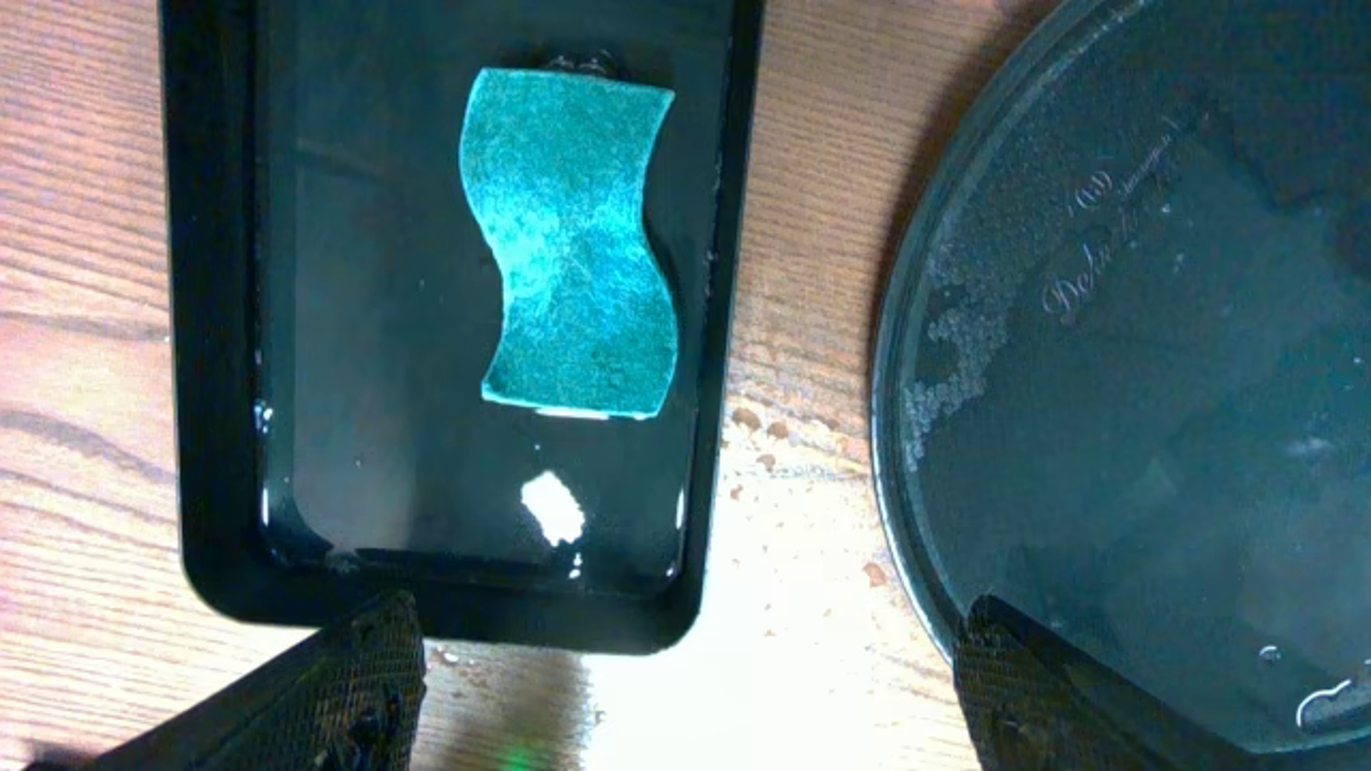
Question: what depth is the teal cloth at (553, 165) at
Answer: 23 centimeters

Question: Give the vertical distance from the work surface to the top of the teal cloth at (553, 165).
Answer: 3 centimeters

